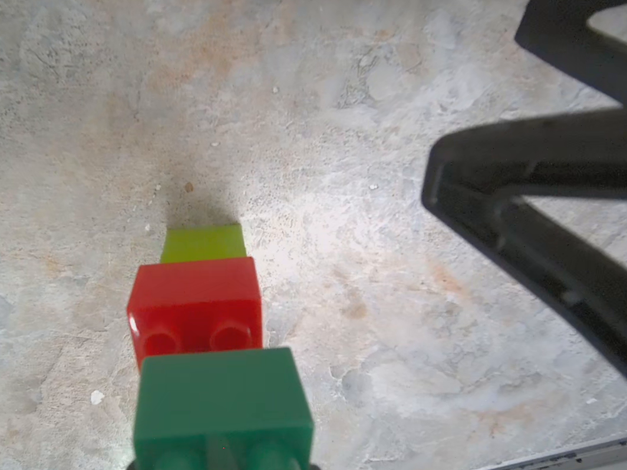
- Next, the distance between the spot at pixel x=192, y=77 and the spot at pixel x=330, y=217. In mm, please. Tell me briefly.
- Somewhere around 74 millimetres.
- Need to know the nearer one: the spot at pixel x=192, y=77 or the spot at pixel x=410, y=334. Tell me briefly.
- The spot at pixel x=192, y=77, it seems.
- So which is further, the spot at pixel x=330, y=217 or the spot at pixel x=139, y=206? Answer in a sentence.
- The spot at pixel x=330, y=217 is the more distant one.
